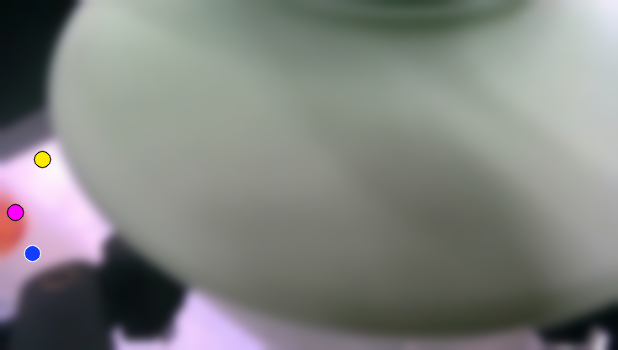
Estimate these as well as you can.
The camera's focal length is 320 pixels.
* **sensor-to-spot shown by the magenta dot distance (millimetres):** 201
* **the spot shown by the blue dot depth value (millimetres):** 213
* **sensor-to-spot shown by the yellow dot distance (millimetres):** 378
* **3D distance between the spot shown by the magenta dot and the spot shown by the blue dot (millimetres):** 32
